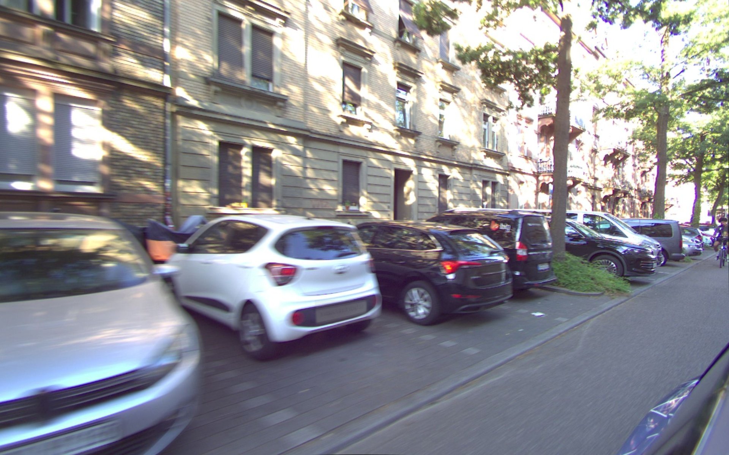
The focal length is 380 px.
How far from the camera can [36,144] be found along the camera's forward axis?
313 inches

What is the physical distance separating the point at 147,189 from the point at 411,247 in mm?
7041

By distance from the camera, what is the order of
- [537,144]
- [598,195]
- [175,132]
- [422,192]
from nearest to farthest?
[175,132]
[422,192]
[537,144]
[598,195]

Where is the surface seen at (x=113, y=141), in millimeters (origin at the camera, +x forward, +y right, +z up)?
(8724, -5693, 1824)

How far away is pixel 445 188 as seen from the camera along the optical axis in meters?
18.3

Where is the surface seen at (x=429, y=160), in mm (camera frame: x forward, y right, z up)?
(16986, 3136, 2730)

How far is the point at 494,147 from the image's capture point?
21.5 metres

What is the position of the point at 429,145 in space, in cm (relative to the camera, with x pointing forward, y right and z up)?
(1704, 315, 339)

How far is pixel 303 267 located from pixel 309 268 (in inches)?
4.5

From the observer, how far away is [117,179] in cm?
877

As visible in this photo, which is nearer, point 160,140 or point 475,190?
point 160,140

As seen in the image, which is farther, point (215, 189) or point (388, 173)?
point (388, 173)

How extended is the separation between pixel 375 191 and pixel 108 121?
352 inches

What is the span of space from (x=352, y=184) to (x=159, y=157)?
6.71 metres

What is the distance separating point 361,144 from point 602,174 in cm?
2974

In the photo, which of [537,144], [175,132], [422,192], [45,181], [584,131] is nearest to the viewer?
[45,181]

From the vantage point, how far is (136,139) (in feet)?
29.6

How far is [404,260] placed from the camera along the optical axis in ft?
18.8

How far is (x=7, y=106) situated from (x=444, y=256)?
908cm

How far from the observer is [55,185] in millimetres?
8229

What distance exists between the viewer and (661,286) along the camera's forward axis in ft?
30.5

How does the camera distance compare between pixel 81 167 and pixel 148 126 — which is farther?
pixel 148 126

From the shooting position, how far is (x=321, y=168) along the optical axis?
12.9 m
